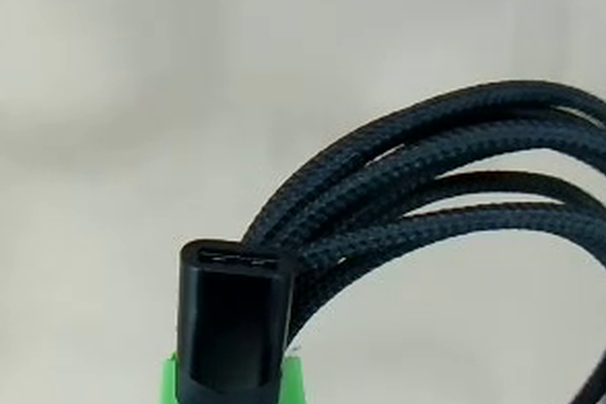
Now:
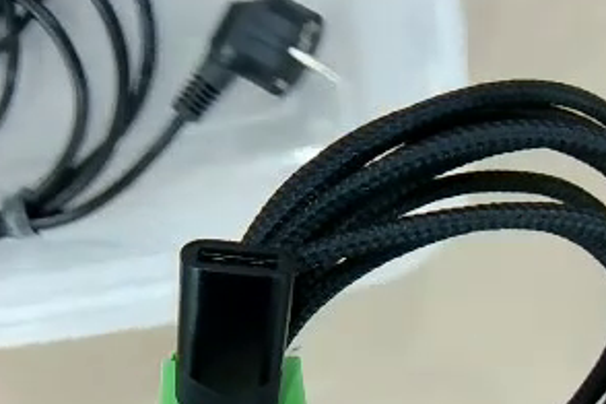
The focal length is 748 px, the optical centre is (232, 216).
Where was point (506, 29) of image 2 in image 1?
out of view
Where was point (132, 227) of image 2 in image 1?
out of view
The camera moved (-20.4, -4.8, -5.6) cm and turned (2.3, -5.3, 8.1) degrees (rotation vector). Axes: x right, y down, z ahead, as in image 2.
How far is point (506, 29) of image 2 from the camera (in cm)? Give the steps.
Same point in image 1: out of view, so can't triangulate
Depth by eye ≈ 32.6 cm
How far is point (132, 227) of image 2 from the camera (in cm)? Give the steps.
Same point in image 1: out of view, so can't triangulate
Depth by eye ≈ 34.1 cm
